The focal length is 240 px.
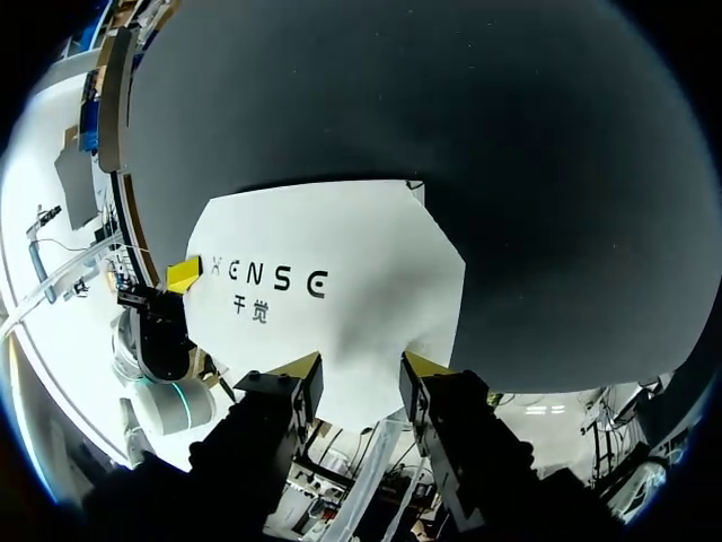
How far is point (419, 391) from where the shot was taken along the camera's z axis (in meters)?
0.080

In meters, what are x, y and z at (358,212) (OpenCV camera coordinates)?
(-0.003, -0.034, 0.134)

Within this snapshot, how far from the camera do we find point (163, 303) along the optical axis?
0.617ft

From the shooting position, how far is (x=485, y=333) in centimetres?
18.1

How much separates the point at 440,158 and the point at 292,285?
125mm

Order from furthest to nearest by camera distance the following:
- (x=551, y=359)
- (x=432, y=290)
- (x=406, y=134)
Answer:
(x=551, y=359)
(x=406, y=134)
(x=432, y=290)

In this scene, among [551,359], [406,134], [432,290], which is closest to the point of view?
[432,290]

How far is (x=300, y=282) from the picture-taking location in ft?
0.441

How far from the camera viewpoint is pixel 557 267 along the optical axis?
13.3 cm

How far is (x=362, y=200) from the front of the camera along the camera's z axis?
135mm

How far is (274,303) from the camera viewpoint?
5.45 inches

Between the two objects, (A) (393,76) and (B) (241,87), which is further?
(B) (241,87)

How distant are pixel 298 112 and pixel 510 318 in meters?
0.245

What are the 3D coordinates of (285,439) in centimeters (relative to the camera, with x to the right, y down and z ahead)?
(-2.4, 5.1, 5.6)

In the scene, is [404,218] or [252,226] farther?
[252,226]

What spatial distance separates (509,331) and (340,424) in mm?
152

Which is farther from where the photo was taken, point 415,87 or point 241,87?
point 241,87

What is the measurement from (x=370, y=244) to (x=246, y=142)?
179 mm

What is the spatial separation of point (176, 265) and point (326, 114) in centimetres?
18.4

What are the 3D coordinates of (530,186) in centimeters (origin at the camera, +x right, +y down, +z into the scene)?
(11.0, -5.6, 12.2)

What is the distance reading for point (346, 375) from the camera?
0.127 metres

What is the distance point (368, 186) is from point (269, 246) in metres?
0.074

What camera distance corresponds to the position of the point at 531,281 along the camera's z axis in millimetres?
147
